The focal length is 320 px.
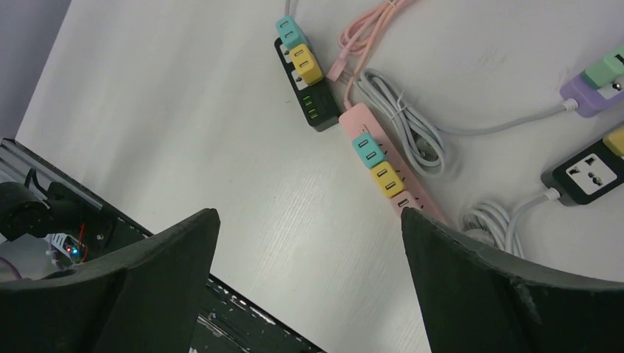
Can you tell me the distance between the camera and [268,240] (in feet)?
1.62

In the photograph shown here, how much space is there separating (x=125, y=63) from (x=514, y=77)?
2.236ft

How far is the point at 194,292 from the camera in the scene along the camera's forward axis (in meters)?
0.12

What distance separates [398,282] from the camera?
0.43 meters

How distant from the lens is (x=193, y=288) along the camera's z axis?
0.12 metres

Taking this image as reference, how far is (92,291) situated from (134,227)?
595mm

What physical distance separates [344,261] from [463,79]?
298mm

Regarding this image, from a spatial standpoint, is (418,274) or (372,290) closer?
(418,274)

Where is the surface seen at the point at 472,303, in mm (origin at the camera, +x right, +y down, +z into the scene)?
(42, 34, 83)

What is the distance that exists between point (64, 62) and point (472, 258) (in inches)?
35.04

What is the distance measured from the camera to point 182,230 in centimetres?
11.1

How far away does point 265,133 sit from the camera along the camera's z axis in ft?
1.69

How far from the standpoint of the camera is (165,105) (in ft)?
1.94

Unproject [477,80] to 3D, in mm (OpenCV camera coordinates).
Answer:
(220, -127, 422)

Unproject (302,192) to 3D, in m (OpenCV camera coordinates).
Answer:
(-0.014, 0.024, 0.485)

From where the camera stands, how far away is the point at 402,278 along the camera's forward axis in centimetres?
42.6

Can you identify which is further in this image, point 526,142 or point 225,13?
point 225,13

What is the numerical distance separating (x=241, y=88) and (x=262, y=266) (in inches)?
11.62

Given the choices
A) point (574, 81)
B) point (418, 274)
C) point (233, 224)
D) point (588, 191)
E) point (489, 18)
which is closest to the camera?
point (418, 274)

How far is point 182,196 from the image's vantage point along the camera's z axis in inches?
21.93

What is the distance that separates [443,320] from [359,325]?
0.37m

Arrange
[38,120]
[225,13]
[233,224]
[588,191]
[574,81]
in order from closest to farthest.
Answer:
[588,191], [574,81], [233,224], [225,13], [38,120]
